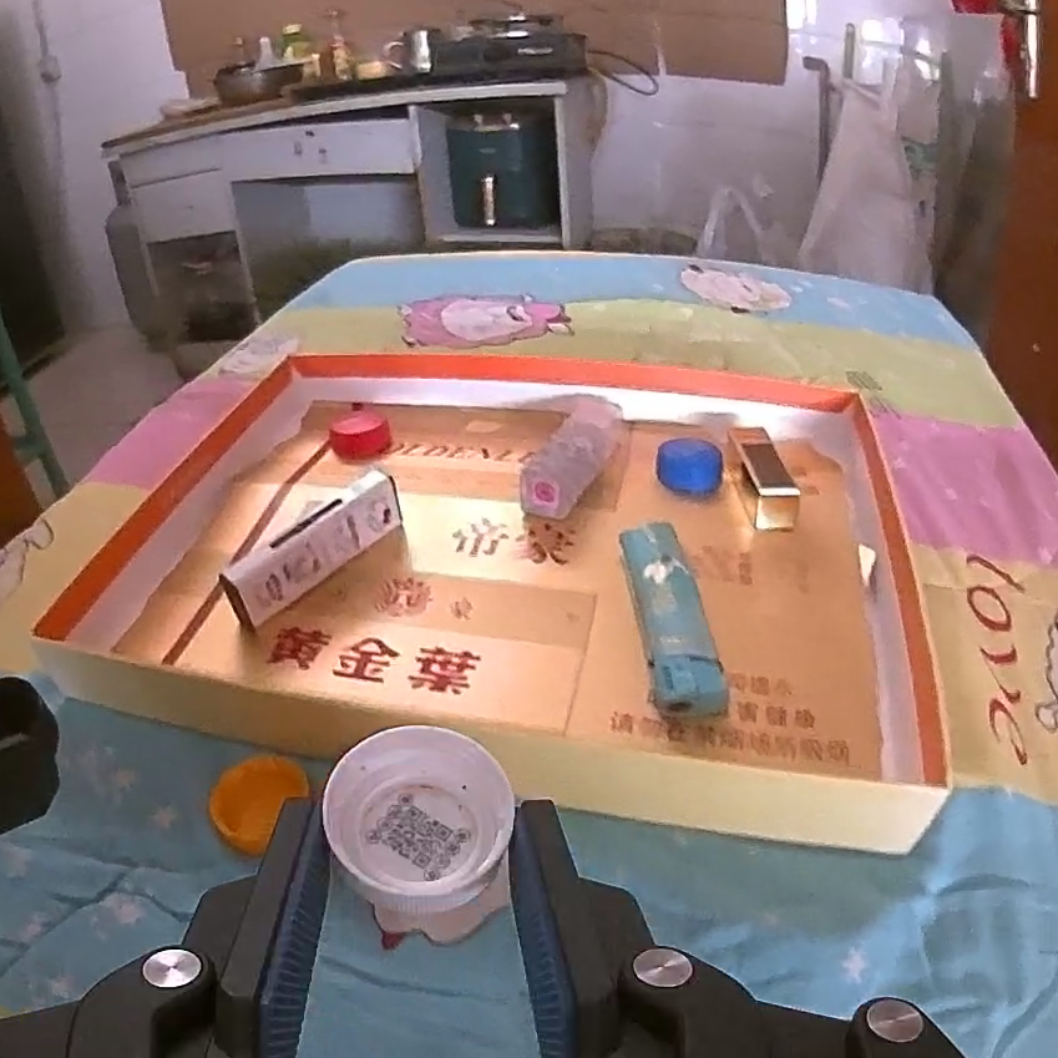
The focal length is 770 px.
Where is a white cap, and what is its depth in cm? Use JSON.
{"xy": [414, 805], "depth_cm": 12.5}
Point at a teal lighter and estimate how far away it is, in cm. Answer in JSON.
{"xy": [684, 671], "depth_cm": 22.8}
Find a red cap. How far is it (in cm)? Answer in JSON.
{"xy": [359, 434], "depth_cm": 36.3}
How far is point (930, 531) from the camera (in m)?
0.284
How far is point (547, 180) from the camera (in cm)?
152.2
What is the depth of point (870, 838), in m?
0.181
